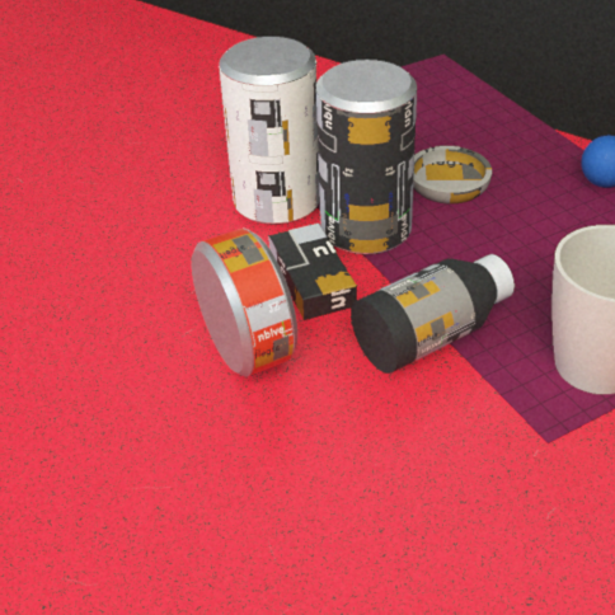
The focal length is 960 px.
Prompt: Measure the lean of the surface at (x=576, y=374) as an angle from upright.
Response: roughly 10 deg

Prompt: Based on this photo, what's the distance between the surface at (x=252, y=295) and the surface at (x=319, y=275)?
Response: roughly 10.3 centimetres

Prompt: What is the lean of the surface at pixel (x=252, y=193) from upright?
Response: roughly 0 deg

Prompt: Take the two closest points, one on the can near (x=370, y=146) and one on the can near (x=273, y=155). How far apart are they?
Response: roughly 1.0 centimetres

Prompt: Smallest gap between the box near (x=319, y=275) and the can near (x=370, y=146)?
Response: roughly 0.4 centimetres

